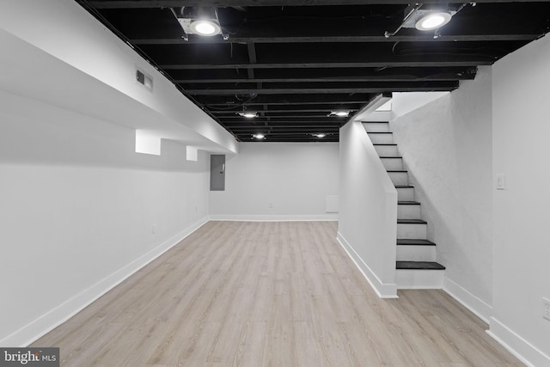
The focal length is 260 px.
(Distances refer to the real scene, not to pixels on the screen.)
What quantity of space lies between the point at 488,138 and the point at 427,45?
105 centimetres

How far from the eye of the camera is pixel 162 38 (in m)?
1.80

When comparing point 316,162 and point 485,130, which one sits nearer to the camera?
point 485,130

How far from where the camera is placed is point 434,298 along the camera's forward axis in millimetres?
2811

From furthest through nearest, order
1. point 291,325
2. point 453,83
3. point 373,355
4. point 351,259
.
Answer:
point 351,259 > point 453,83 > point 291,325 > point 373,355

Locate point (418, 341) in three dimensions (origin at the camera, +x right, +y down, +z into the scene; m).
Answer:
(1.12, 1.24, 2.07)

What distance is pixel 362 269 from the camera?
358cm

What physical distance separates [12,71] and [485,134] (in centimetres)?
354

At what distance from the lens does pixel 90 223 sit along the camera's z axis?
2.70m

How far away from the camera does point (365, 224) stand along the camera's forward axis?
11.7 feet

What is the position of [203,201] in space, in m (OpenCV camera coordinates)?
(-1.93, 0.48, 7.09)

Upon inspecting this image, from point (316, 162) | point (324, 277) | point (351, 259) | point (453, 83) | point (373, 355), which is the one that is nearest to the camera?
point (373, 355)

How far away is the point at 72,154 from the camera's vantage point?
8.02ft

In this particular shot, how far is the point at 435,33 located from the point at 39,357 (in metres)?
3.51

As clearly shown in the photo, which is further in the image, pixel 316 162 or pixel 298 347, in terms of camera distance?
pixel 316 162

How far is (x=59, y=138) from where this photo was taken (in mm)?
2299

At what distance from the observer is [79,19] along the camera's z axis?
1460mm

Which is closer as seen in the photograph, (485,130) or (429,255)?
(485,130)

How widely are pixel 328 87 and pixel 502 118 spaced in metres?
1.48

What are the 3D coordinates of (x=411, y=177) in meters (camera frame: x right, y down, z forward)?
(2.00, -0.09, 3.88)

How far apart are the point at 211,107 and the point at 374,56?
2.37 m

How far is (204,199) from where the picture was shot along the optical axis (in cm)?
718

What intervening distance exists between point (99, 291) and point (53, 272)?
68cm
